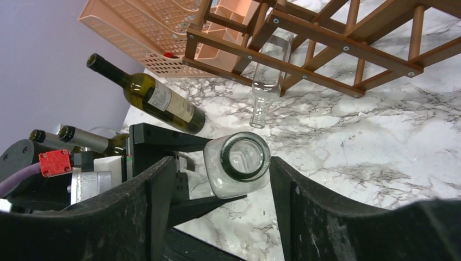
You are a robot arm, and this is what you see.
**Question:** If the reddish-brown lattice rack located at (348,38) were shoved to the right across the picture, would it head toward the middle or the edge?
A: the middle B: the edge
**Answer:** B

**Question:** To set a sponge in the same half of the image as the bottle located at (149,95), should the robot put it in the left or right half?
A: left B: right
**Answer:** A

